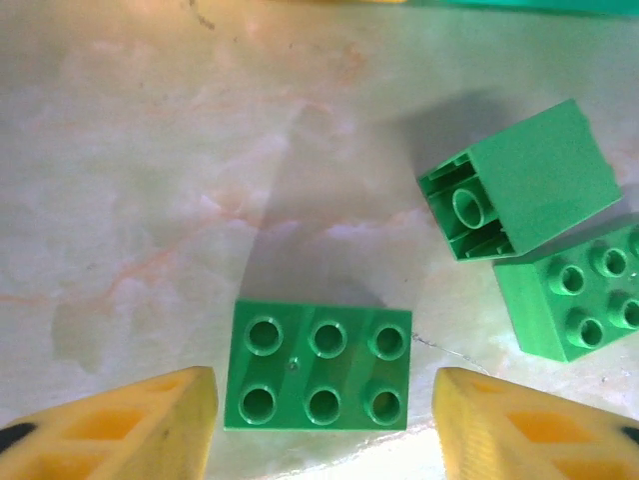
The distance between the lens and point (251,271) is 11.9 cm.
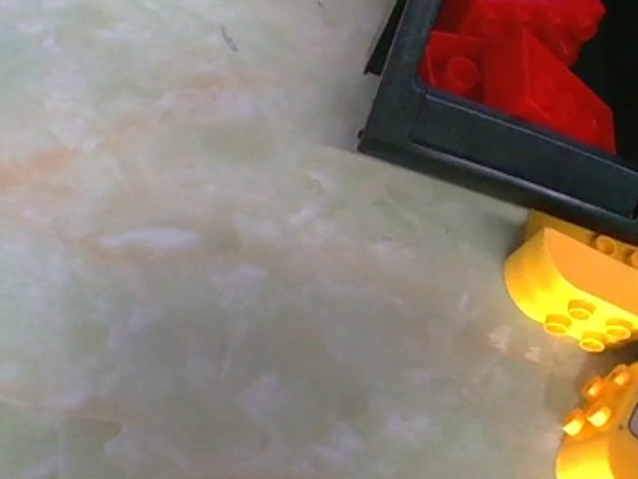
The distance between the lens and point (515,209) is 28.9 cm.
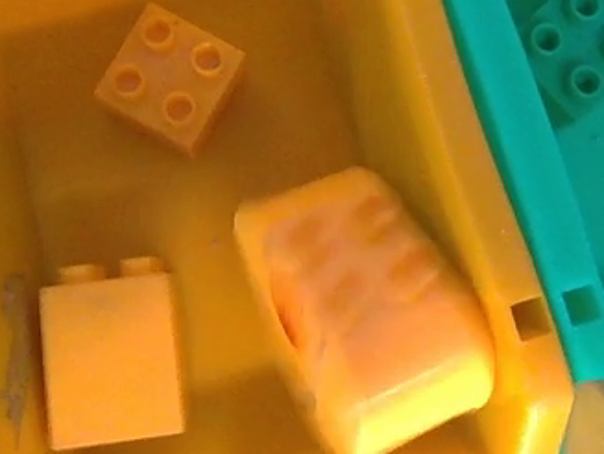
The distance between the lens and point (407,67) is 15.2 cm.
